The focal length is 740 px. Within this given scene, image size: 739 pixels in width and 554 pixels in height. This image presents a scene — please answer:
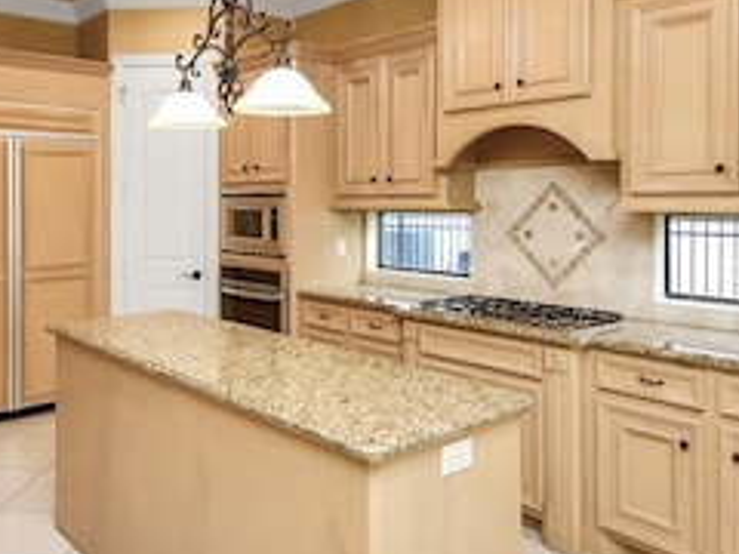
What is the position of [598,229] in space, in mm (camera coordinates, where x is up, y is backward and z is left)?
(243, -3488, -1012)

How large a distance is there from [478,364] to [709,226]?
1.12m

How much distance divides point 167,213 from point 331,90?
1447mm

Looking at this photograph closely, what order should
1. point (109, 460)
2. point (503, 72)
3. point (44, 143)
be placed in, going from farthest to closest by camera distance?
point (44, 143), point (503, 72), point (109, 460)

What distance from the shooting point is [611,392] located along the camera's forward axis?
298 centimetres

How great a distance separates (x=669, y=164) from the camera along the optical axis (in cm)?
294

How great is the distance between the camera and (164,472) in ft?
7.73

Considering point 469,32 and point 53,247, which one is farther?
point 53,247

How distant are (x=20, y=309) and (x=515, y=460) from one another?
3.51 metres

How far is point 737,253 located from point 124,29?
3.80 metres

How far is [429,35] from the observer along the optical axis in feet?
12.3

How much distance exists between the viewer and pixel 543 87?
322 centimetres

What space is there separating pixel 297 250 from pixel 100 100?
1.72 metres

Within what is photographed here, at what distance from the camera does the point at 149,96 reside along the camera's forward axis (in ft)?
15.5

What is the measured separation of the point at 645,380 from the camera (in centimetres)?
289

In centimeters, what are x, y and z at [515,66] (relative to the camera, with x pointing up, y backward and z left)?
(96, -330, -63)

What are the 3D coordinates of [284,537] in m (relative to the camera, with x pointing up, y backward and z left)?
(-0.63, -1.91, 0.23)

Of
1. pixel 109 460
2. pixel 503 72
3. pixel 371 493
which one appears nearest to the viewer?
pixel 371 493

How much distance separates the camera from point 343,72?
417 centimetres

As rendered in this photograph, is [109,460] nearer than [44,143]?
Yes

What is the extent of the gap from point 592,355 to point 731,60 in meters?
1.20

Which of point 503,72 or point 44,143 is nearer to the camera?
point 503,72

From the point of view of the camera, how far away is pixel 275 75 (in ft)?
7.31
